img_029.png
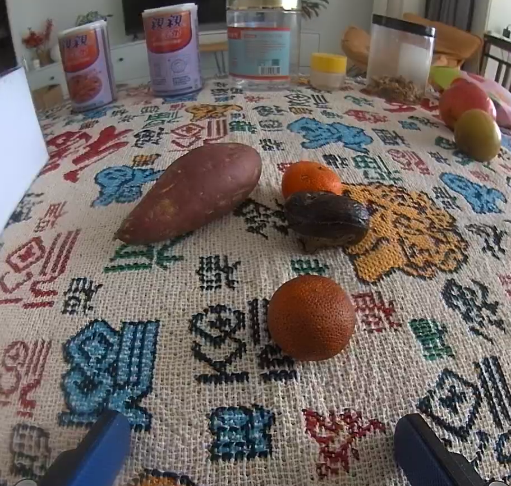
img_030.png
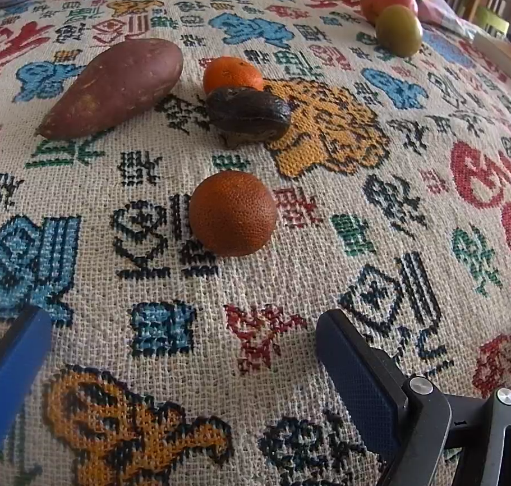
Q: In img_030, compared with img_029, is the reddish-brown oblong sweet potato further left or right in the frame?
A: Left.
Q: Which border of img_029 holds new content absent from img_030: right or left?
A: Left.
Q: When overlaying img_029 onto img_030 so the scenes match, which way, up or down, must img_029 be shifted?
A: Up.
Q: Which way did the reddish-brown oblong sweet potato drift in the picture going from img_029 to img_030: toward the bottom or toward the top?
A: Toward the top.
